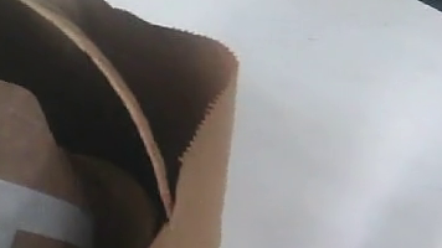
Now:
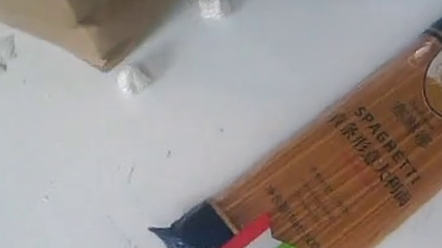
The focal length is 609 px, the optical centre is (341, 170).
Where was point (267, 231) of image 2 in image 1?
out of view
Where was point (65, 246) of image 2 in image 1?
out of view
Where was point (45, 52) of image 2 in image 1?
out of view
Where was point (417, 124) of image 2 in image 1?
out of view
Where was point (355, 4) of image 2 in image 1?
out of view
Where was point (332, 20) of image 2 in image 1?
out of view
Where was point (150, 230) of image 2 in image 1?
out of view
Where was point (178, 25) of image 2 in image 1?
out of view
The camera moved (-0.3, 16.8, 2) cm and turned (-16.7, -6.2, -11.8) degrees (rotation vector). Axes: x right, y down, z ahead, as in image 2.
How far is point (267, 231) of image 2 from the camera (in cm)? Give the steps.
In image 1: out of view, so can't triangulate
Depth by eye ≈ 35.8 cm
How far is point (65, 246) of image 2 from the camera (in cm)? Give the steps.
In image 1: out of view, so can't triangulate
Depth by eye ≈ 36.1 cm
